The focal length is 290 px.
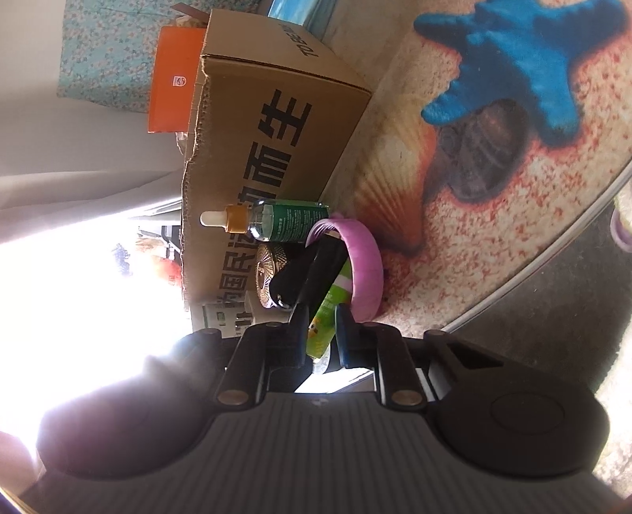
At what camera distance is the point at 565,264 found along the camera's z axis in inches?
3.29

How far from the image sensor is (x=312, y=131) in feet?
0.643

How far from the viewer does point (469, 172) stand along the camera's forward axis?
0.405 ft

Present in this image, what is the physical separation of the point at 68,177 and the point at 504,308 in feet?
5.845

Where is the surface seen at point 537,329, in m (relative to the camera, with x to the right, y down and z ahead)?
(0.088, 0.035, 0.092)

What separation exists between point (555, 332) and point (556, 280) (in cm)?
2.1

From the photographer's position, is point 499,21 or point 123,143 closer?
point 499,21

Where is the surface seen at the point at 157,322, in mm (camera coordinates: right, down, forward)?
(-1405, 697, 2223)

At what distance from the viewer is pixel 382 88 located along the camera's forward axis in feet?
0.580

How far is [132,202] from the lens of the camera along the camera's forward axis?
1.273 metres

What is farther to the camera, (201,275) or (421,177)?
(201,275)

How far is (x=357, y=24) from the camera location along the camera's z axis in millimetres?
199

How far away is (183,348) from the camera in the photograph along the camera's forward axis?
0.258ft

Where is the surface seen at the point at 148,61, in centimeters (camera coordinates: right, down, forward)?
(-101.0, -106.3, 129.6)

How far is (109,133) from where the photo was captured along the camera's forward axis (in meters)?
1.339

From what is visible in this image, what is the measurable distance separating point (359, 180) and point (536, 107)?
0.132 meters

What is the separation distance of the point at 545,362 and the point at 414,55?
17.6 cm

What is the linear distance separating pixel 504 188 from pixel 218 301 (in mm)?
330

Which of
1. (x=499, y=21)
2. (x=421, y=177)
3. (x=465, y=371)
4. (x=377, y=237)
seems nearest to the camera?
(x=465, y=371)

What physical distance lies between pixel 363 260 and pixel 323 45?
0.217 m

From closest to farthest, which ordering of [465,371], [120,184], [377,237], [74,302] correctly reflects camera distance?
1. [465,371]
2. [377,237]
3. [120,184]
4. [74,302]

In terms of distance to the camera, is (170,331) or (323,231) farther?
(170,331)

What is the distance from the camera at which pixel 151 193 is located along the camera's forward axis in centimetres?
131.7
